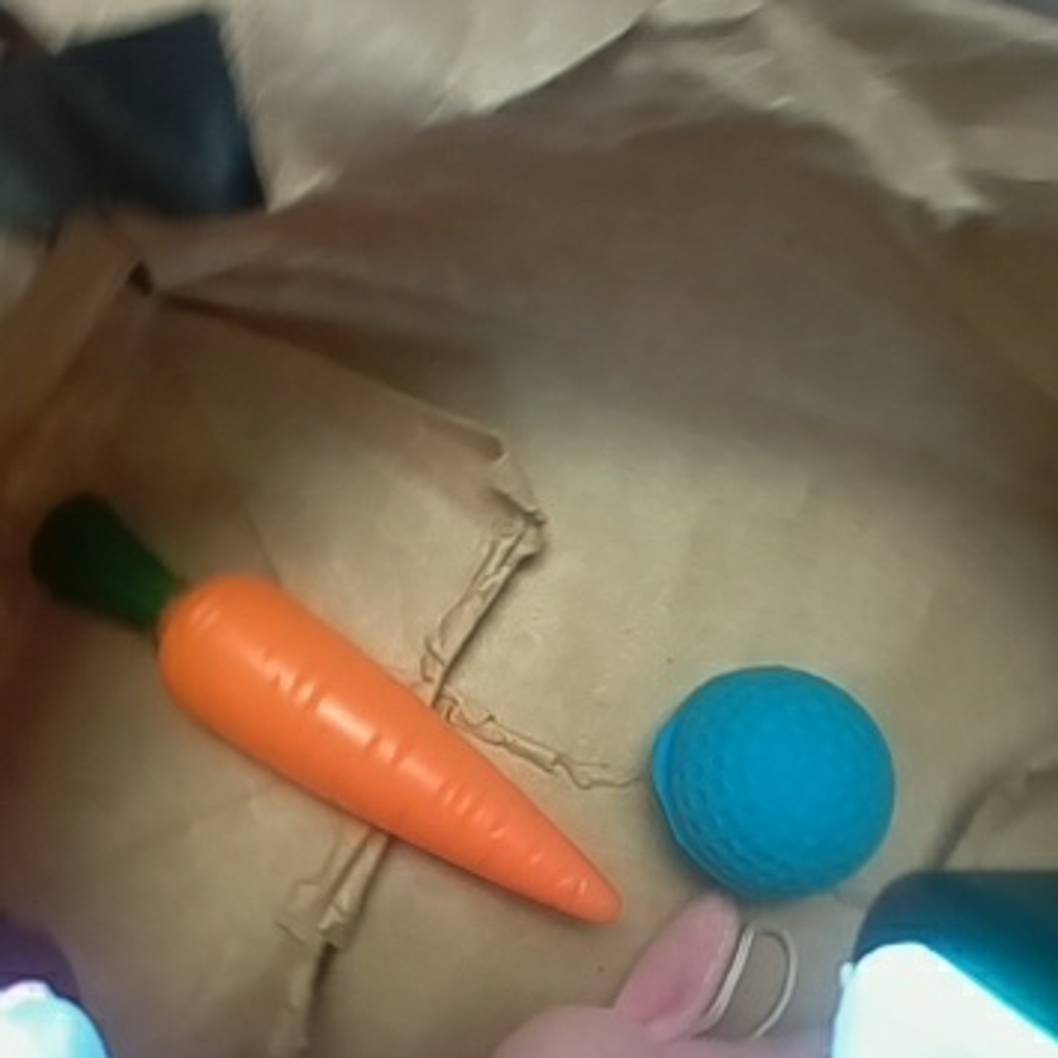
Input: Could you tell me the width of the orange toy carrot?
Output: 2.6 centimetres.
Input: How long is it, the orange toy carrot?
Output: 12.7 centimetres.
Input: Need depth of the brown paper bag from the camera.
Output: 14.9 centimetres.
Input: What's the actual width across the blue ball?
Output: 4.1 centimetres.
